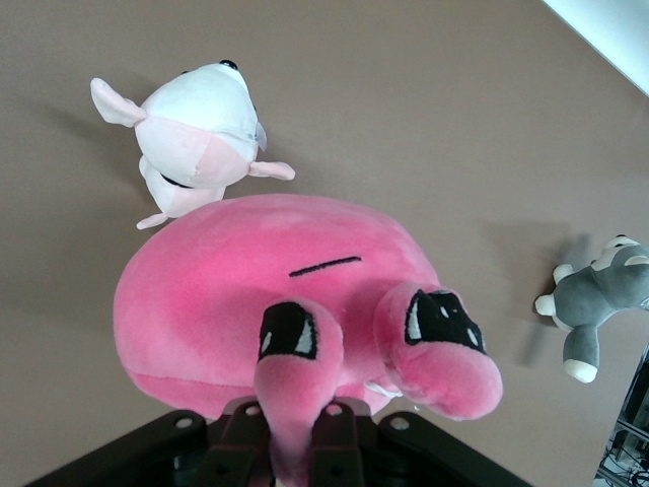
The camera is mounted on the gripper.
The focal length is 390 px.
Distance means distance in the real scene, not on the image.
The estimated distance from pixel [532, 279] to pixel [384, 81] is four hundred fifty-five millimetres.
The z-distance from the camera to pixel [531, 82] is six hundred forty-four millimetres.
Pixel [534, 423] and pixel [33, 340] are eight hundred seventy-five millimetres apart.
Of pixel [508, 399] and pixel [492, 177], the one sitting further away is pixel [508, 399].
